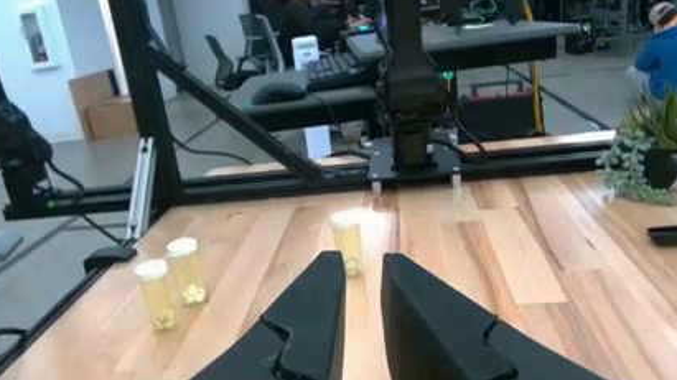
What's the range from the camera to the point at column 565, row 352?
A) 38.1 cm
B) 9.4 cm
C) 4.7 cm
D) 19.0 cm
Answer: A) 38.1 cm
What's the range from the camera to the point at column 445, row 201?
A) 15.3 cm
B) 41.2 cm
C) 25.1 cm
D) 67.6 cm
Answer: D) 67.6 cm
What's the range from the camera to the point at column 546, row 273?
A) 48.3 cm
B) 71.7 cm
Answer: A) 48.3 cm
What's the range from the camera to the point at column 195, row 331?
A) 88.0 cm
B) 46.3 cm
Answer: B) 46.3 cm
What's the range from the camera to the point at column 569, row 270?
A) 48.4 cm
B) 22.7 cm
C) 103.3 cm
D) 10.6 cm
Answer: A) 48.4 cm
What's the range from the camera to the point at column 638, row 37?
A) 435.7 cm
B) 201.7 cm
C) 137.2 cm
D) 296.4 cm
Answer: A) 435.7 cm
